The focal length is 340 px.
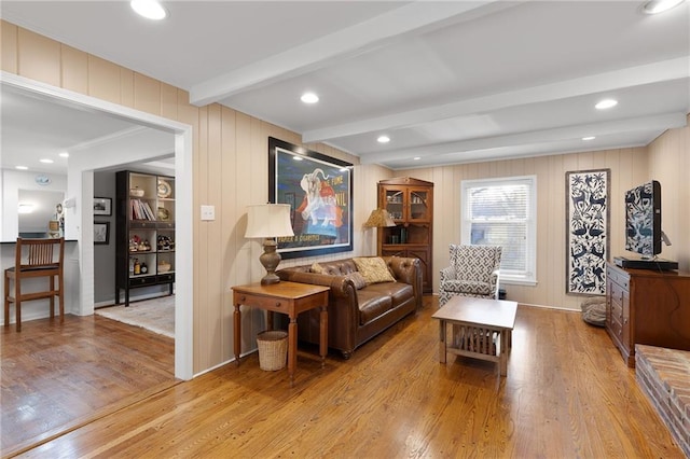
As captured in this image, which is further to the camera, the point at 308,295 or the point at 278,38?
the point at 308,295

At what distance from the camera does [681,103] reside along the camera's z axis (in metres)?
3.01

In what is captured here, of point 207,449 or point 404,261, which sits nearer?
point 207,449

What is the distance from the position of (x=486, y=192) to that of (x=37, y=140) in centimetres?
647

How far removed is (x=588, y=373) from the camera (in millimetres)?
2805

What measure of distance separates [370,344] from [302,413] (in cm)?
139

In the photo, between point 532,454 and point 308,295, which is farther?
point 308,295

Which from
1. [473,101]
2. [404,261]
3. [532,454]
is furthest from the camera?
[404,261]

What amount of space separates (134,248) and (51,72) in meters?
4.00

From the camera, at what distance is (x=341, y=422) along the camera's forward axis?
2127mm

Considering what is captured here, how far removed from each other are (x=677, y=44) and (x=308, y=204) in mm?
3286

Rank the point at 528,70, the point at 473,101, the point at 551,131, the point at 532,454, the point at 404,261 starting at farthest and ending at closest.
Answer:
the point at 404,261
the point at 551,131
the point at 473,101
the point at 528,70
the point at 532,454

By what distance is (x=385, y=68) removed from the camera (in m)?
2.40

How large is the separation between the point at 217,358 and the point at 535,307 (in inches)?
178

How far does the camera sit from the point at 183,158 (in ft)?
8.91

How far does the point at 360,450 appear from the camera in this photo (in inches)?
73.3

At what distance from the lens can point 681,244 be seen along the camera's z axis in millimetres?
3266

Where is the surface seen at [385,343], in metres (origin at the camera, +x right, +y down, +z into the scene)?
(0.43, 1.20, 3.55)

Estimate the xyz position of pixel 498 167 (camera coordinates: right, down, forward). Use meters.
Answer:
(2.47, -1.00, 5.40)

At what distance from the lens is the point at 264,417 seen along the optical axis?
2184 mm

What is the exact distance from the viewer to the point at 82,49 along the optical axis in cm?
211

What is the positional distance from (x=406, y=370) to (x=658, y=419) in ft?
5.40

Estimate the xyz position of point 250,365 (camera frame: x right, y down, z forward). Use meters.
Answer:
(-0.85, 1.22, 3.01)
